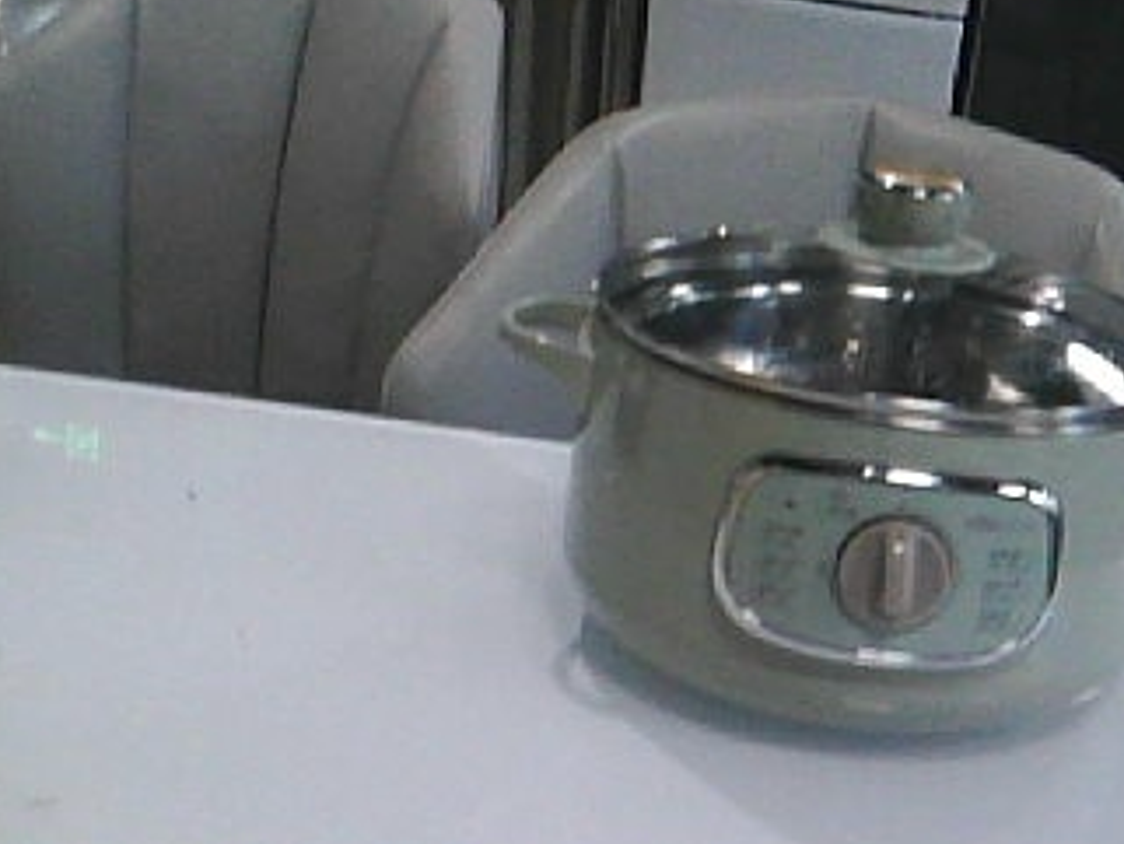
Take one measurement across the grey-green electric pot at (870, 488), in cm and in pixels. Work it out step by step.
True span ≈ 17.6 cm
Edge pixels: (848, 725), (898, 269)
Span in the image = √((898 − 848)² + (725 − 269)²) = 459 px
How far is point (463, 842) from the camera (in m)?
0.566
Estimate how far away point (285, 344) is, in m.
1.546
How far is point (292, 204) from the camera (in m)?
1.512
